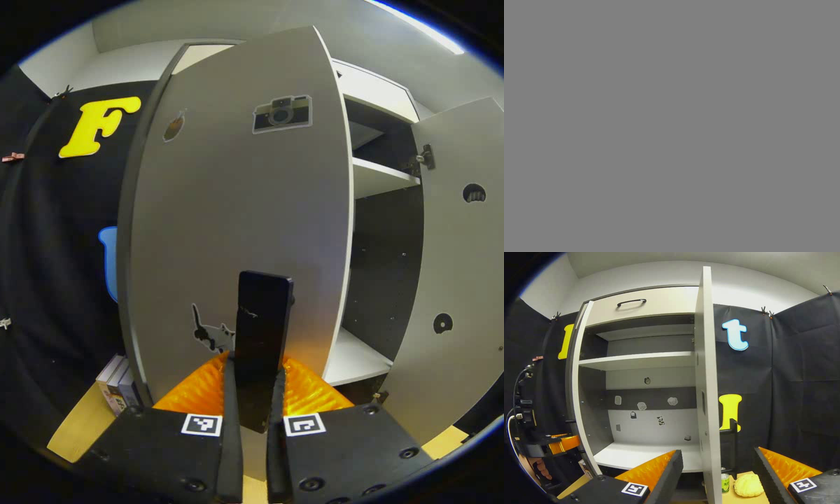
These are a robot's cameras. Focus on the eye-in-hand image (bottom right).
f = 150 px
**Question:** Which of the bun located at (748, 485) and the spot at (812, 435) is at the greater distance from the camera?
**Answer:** Looks like the spot at (812, 435).

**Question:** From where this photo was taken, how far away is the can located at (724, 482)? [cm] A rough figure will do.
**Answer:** Around 52 cm.

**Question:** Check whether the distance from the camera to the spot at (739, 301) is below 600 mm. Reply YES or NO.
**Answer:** NO.

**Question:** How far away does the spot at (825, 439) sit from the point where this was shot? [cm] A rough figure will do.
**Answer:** Roughly 45 cm.

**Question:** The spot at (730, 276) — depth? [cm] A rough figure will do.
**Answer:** 114 cm, roughly.

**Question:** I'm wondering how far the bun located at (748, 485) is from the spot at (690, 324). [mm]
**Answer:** It comes to 866 mm.

